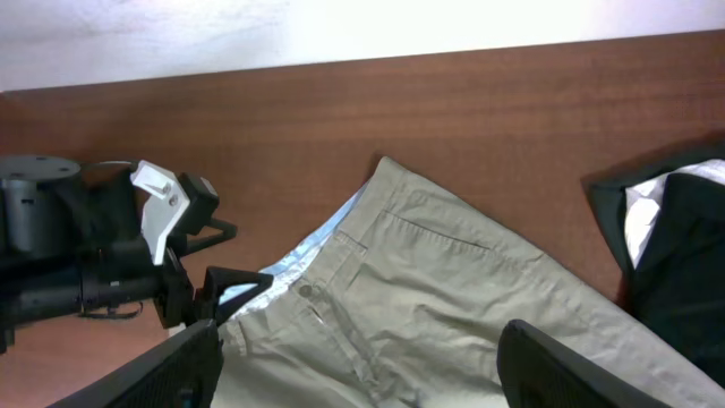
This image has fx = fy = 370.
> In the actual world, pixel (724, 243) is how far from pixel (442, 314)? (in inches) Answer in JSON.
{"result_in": 12.4}
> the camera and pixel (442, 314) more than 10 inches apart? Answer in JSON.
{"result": true}
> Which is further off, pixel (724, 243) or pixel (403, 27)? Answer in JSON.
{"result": "pixel (403, 27)"}
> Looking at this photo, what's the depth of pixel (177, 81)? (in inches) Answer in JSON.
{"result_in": 28.0}
